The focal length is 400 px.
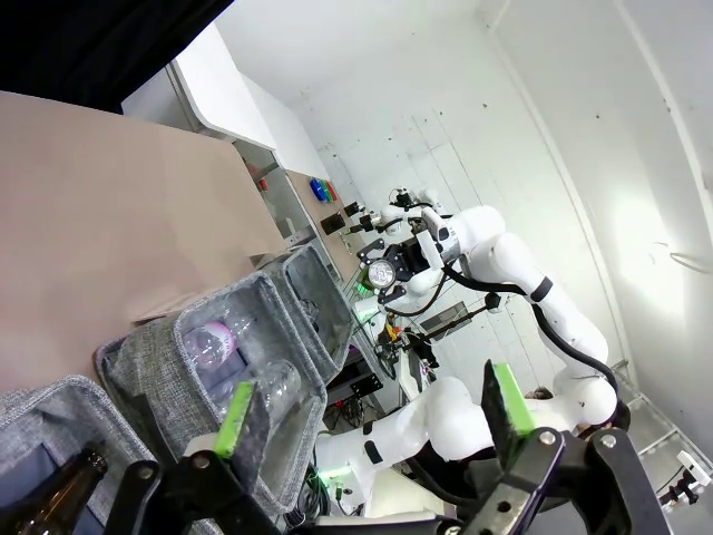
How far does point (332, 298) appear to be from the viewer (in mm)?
956

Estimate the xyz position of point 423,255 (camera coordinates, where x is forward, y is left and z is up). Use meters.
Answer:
(0.767, -0.128, 0.034)

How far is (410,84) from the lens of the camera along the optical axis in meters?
3.210

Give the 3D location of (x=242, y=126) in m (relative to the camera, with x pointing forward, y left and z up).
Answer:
(1.160, 0.354, 0.454)

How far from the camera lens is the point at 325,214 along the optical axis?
2.166m

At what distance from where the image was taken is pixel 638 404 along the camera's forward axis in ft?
10.006

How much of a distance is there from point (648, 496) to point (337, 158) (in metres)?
3.532

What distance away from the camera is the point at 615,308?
127.07 inches

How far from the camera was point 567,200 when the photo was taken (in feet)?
10.421

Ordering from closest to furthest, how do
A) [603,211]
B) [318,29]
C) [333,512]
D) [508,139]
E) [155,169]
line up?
1. [155,169]
2. [333,512]
3. [318,29]
4. [603,211]
5. [508,139]

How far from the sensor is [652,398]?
299.0cm

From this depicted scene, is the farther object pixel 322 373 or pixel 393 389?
pixel 393 389

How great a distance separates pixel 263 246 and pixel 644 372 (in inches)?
146.93

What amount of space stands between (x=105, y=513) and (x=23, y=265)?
0.765ft

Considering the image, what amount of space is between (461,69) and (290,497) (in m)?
3.536

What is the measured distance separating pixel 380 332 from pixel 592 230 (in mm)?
2324

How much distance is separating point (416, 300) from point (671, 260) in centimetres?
174.0

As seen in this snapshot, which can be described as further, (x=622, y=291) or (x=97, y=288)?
(x=622, y=291)

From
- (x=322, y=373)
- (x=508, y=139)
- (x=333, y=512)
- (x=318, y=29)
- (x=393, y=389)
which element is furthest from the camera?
(x=508, y=139)

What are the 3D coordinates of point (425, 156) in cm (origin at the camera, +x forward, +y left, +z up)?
(333.0, -58.2, 100.1)

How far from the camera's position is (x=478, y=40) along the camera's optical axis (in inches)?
119.35

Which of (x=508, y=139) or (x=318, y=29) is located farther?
(x=508, y=139)

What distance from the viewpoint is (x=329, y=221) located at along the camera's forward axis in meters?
2.011
